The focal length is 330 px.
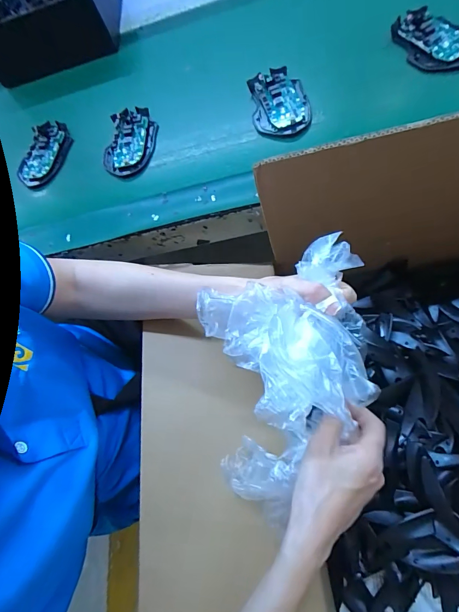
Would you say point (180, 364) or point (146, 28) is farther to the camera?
point (146, 28)

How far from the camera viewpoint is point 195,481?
1.185 feet

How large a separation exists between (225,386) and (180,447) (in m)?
0.085

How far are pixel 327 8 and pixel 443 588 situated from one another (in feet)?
2.728

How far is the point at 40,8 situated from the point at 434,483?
920mm

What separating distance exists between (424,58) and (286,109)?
0.178 m

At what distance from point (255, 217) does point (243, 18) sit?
1.320 ft

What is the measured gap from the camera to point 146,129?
496 millimetres

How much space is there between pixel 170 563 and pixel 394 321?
1.278ft

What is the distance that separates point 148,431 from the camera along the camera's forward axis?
381mm

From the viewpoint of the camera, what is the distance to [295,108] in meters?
0.430

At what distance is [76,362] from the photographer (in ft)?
1.240

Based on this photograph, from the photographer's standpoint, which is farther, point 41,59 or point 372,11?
point 41,59

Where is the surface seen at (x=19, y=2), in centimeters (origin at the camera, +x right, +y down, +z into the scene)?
(-36.5, -53.0, 60.5)

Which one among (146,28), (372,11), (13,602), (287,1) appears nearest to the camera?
(13,602)

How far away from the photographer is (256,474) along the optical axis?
34.9cm

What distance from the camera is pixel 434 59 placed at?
15.95 inches

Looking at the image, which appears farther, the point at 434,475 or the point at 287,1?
the point at 287,1

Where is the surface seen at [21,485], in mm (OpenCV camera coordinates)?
(-152, 132, 248)

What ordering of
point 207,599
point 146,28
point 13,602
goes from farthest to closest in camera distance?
point 146,28
point 207,599
point 13,602

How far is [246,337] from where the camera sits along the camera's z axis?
0.318m

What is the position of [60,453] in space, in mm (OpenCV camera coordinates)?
(-141, 125, 284)

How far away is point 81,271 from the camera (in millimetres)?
375
